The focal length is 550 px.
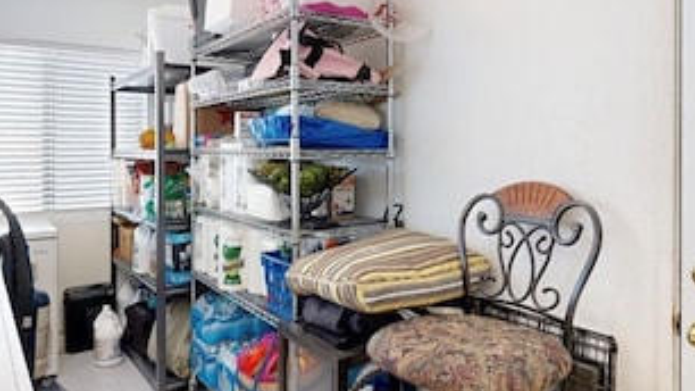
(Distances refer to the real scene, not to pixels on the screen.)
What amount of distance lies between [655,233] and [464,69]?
33.9 inches

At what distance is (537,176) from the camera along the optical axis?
1.67 metres

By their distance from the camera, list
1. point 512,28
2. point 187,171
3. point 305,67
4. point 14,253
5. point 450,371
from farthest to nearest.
point 187,171
point 14,253
point 305,67
point 512,28
point 450,371

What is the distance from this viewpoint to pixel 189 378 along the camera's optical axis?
303 centimetres

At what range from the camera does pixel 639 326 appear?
56.1 inches

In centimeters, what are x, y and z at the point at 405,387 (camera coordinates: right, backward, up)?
(24, -217, -72)

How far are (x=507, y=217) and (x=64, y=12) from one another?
3363mm

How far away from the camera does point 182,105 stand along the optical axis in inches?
116

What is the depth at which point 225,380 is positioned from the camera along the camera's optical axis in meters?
2.60

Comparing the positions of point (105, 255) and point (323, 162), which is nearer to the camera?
point (323, 162)

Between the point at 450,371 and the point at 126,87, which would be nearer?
the point at 450,371

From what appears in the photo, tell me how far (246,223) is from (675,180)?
1685mm

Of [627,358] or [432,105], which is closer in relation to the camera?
[627,358]

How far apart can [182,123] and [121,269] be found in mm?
1267

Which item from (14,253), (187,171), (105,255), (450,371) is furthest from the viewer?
(105,255)

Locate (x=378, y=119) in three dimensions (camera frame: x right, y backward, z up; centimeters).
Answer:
(14, -229, 32)

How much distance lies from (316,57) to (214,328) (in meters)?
1.42

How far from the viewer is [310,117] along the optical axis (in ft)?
6.85

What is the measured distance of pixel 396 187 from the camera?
7.59ft

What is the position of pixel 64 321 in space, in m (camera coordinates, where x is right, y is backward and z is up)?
(-1.72, -3.69, -0.76)

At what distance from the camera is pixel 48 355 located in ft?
10.7

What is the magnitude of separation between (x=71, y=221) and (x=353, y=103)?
2.57 meters

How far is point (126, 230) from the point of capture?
12.1 feet
